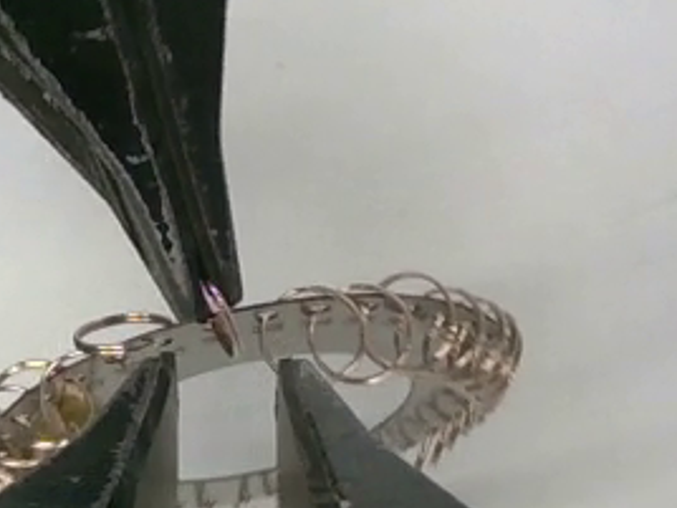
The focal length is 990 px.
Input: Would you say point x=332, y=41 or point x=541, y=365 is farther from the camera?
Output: point x=332, y=41
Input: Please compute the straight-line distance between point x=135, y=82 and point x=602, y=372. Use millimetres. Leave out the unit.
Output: 333
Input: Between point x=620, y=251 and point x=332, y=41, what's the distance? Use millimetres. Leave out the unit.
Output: 177
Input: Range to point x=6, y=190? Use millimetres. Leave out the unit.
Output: 452
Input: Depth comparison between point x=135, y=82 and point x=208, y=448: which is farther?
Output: point x=208, y=448
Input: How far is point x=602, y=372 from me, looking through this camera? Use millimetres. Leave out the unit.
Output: 448
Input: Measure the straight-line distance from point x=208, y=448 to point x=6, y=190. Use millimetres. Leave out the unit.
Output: 158
